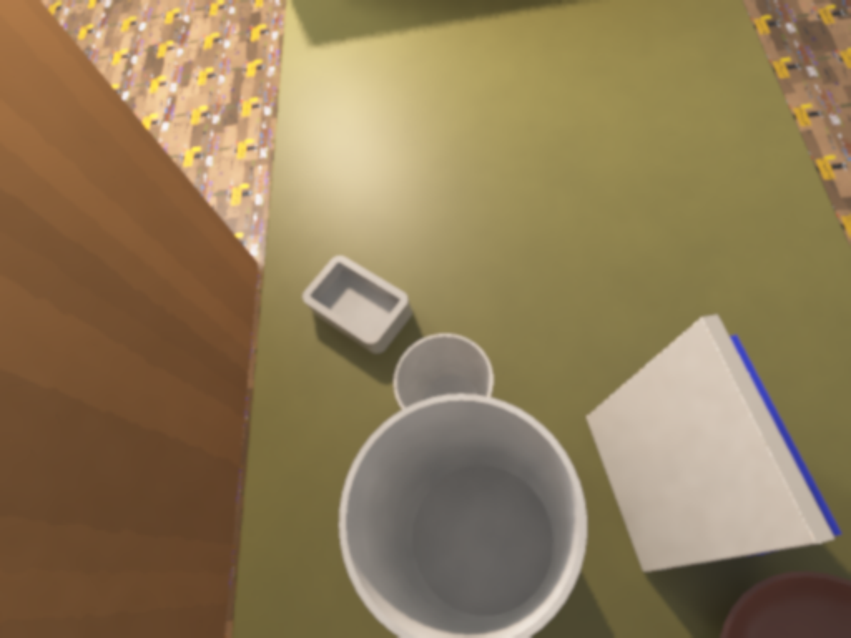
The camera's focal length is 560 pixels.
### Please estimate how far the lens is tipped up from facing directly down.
About 26°.

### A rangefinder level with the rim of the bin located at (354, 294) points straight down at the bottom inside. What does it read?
About 17 millimeters.

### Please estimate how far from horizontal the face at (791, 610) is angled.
About 27°.

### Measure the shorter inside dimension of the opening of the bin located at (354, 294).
About 41 millimeters.

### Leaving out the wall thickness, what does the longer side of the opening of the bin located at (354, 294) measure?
About 72 millimeters.

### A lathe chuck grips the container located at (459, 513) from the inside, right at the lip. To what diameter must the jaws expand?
About 105 millimeters.

